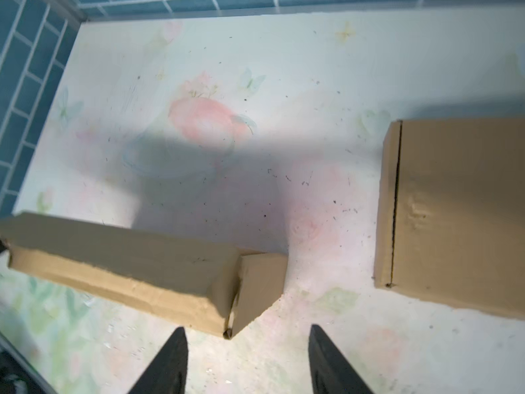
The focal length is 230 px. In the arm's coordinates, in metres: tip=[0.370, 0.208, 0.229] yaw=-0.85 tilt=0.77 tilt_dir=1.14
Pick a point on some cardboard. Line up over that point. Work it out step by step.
Cardboard: pixel (468, 223)
Going straight down, the gripper lands at: (304, 286)
Error right in the image ≈ 0.155 m
Error up in the image ≈ 0.060 m
Image right, in the arm's axes = (cos(yaw), sin(yaw)) = (cos(-0.85), sin(-0.85)) = (0.660, -0.751)
Image up, in the arm's axes = (-sin(yaw), cos(yaw)) = (0.751, 0.660)
Move = error right · image right + error up · image up = 0.155 · (0.660, -0.751) + 0.060 · (0.751, 0.660) = (0.147, -0.077) m
New position = tip + move = (0.370, 0.208) + (0.147, -0.077) = (0.517, 0.131) m
Length of the move = √(0.147² + (-0.077)²) = 0.166 m
Lined up to begin with (within 0.02 m)? 0.166 ≥ 0.02, so no
